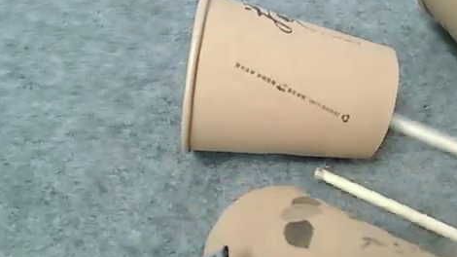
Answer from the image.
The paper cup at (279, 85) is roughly 0.057 metres across.
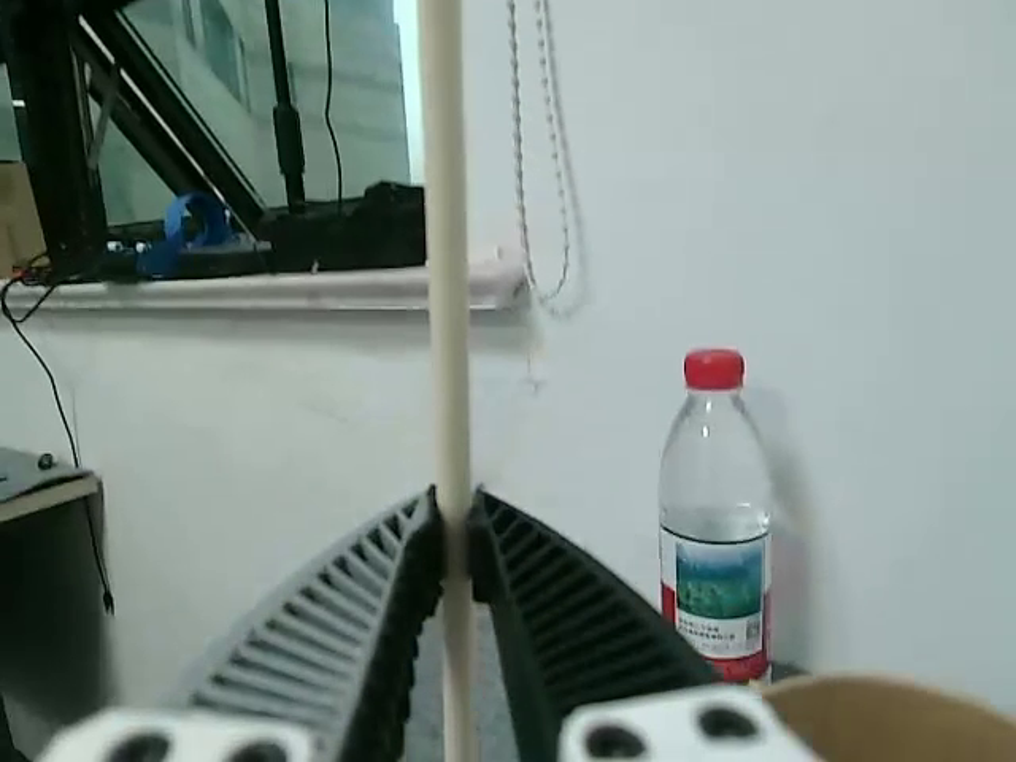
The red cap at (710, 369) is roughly 0.022 metres across.
